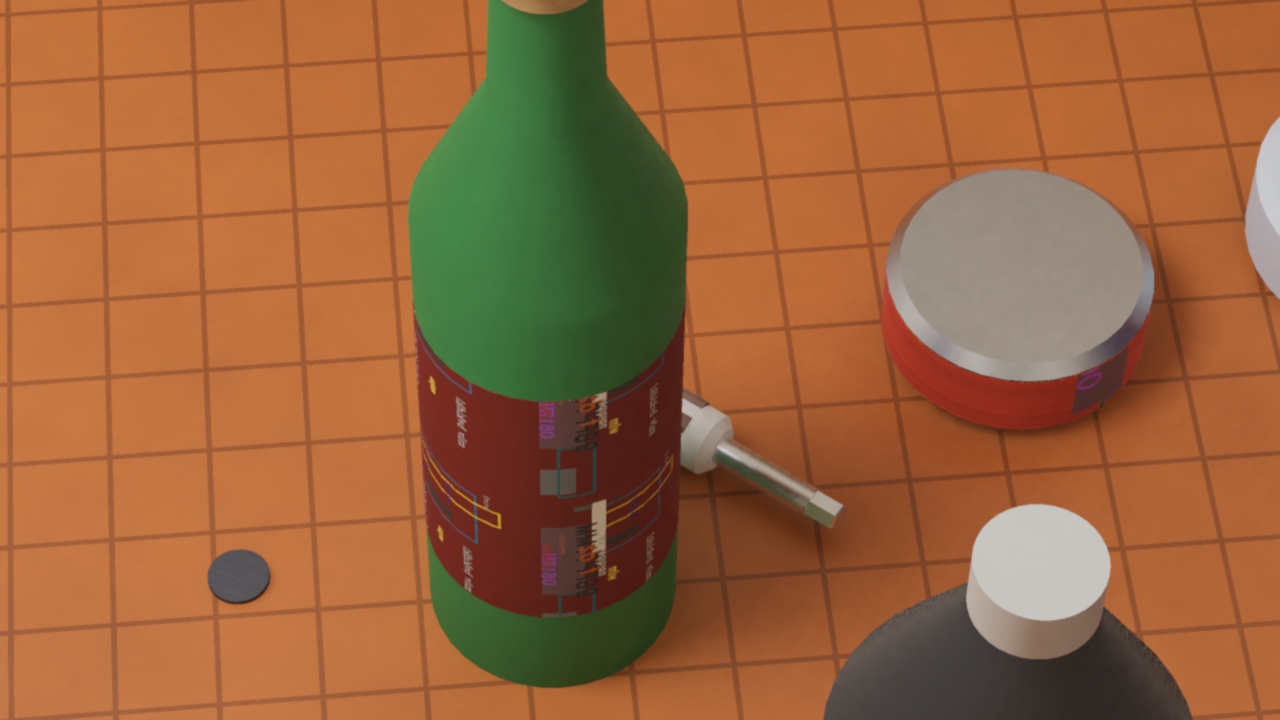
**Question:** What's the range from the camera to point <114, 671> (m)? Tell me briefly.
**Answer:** Maybe 1.20 meters.

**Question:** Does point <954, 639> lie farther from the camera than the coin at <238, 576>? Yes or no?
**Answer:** No

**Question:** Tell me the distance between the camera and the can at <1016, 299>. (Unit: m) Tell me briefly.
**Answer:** The depth is 1.25 meters.

